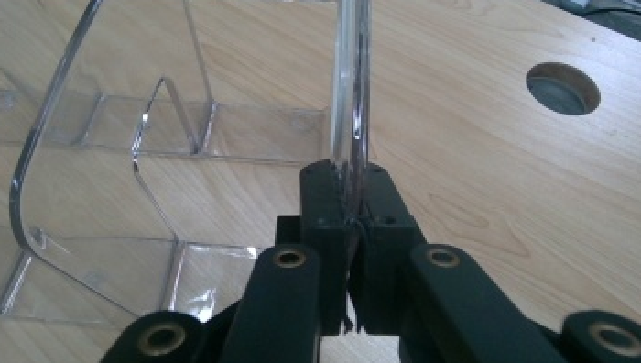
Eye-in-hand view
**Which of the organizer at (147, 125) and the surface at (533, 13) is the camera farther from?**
surface at (533, 13)

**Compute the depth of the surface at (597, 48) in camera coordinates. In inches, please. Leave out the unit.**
12.1

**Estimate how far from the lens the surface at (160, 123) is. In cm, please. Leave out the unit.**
25.2

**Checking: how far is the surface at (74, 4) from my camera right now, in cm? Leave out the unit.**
30.6

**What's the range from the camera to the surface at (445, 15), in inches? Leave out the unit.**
12.5

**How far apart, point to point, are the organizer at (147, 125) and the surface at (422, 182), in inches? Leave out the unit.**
6.9

